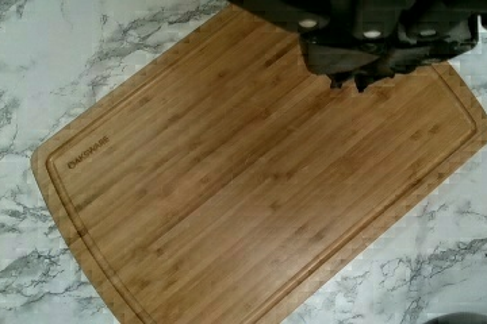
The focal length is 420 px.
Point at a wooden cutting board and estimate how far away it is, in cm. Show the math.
Position in the image: (254, 188)
Opposite edges: (174, 46), (341, 267)
Apparent size = sqrt((341 - 174)^2 + (267 - 46)^2) = 277 px
True size: about 29.6 cm
Depth = focal length * true size / apparent size = 420 * 29.6 / 277 = 44.9 cm
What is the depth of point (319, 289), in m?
0.410
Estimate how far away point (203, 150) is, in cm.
43.5
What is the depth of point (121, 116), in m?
0.449
